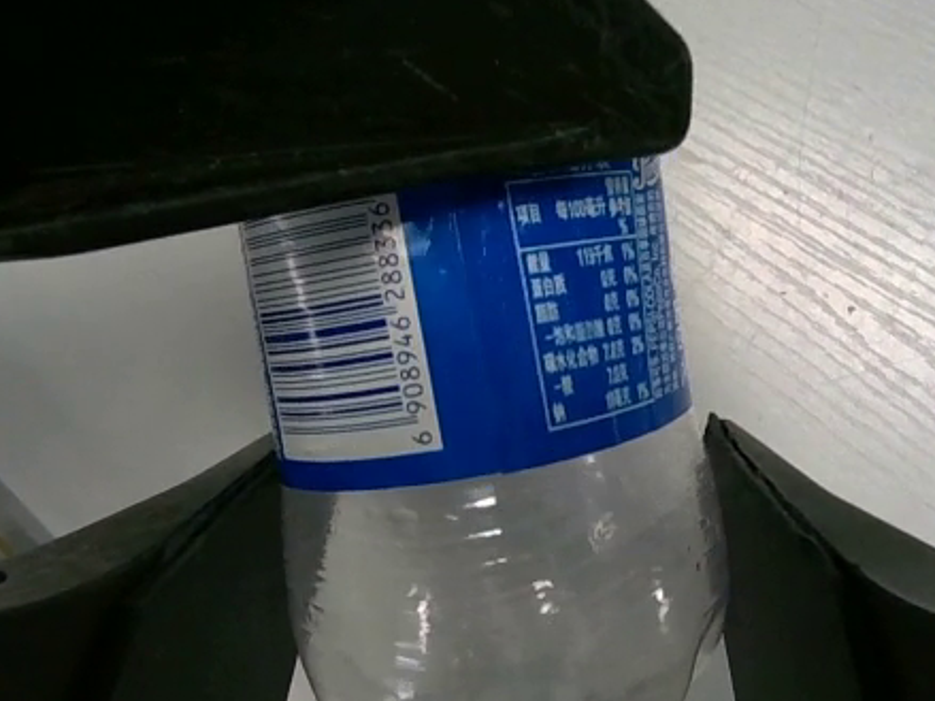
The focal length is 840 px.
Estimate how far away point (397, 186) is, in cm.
8.4
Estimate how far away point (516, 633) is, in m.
0.111
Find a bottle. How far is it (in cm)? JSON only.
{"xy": [503, 550], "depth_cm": 10.9}
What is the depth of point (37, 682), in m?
0.063
